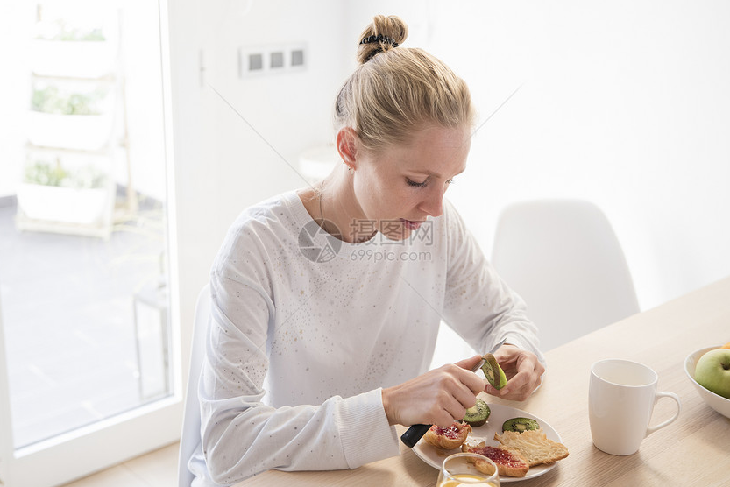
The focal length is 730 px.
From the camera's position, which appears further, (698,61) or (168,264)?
(168,264)

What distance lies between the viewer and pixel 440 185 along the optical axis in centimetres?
111

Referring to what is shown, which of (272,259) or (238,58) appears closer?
(272,259)

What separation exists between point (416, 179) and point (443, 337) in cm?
144

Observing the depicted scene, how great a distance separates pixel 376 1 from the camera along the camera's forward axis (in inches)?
96.8

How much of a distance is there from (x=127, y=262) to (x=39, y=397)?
1.46ft

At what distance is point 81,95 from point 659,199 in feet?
5.15

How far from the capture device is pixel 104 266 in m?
2.15

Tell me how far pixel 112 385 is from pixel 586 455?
1.66m

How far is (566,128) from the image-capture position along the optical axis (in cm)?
207

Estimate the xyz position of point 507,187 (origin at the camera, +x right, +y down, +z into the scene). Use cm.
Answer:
(44, -17, 225)

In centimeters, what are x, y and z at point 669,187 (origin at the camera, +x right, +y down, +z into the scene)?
(78, -15, 189)

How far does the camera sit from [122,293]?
2209 mm

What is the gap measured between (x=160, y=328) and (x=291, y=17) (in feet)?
3.54

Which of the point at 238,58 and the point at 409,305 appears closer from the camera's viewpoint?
the point at 409,305

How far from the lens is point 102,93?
203 cm

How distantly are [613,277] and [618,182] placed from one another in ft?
1.20

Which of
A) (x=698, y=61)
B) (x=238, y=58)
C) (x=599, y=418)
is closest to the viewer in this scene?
(x=599, y=418)

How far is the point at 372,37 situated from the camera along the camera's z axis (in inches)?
46.8

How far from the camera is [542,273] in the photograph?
1.76 metres

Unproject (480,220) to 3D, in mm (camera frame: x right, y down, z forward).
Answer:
(370, -74, 2349)

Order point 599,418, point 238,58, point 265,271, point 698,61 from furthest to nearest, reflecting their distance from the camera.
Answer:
1. point 238,58
2. point 698,61
3. point 265,271
4. point 599,418

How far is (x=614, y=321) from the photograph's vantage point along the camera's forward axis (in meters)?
1.77
